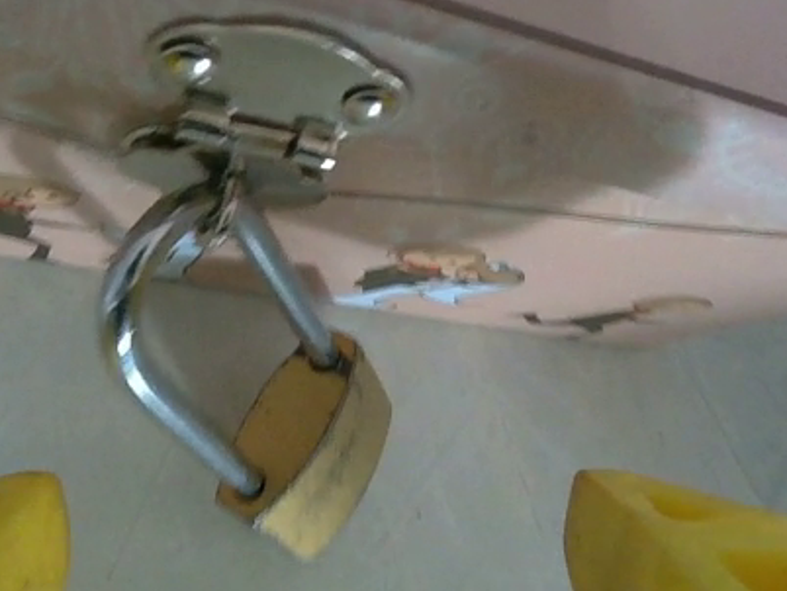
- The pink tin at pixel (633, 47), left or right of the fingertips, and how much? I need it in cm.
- Roughly 2.8 cm right.
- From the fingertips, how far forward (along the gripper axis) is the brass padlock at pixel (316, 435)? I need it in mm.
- 15 mm from the fingertips.
